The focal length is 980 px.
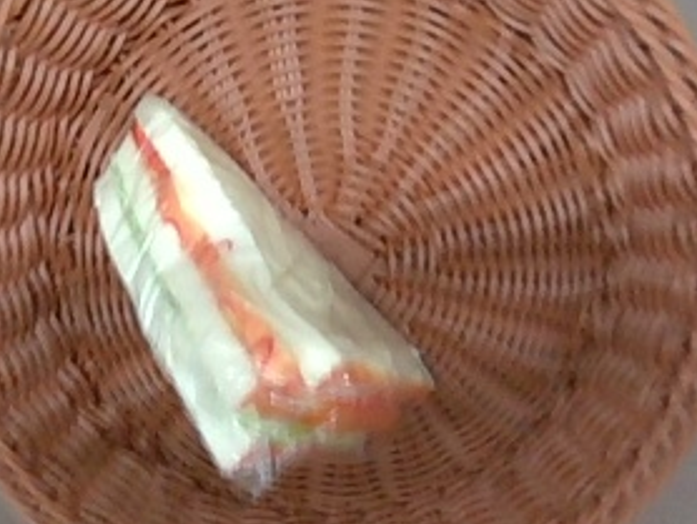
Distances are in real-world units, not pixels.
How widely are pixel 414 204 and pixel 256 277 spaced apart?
9.9cm

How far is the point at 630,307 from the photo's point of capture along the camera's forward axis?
371mm

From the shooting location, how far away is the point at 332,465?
0.399 meters

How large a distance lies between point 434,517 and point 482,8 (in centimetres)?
20.1

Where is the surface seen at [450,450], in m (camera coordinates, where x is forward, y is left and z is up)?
(0.398, -0.042, -0.078)

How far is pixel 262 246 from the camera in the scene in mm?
307

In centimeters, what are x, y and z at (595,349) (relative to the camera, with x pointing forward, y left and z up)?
(38.4, -9.8, -3.5)

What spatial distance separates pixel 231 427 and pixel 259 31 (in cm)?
16.0

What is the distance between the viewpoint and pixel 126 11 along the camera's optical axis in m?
0.358

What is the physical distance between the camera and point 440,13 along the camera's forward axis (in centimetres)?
36.7

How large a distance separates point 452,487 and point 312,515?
60 millimetres

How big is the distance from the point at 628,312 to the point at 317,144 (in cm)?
13.5

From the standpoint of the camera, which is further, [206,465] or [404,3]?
[206,465]

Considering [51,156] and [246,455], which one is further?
[51,156]

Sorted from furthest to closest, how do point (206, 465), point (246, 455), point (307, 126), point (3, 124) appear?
point (206, 465) → point (307, 126) → point (3, 124) → point (246, 455)

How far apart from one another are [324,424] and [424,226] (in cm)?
11.7

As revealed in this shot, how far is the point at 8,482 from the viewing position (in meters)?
0.356

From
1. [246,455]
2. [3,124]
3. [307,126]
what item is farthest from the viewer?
[307,126]

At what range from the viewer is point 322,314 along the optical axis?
0.975ft

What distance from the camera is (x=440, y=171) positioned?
375mm

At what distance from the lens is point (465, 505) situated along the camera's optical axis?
394 millimetres

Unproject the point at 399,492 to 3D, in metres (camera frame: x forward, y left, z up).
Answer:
(0.403, -0.022, -0.097)

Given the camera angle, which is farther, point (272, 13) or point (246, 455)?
point (272, 13)
